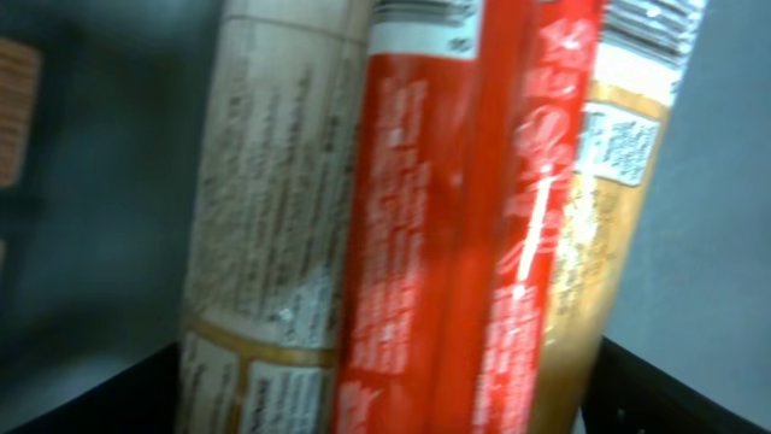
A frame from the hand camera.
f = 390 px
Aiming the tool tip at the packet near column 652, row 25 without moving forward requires 42mm right and 72mm up.
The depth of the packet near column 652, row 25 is 59mm.
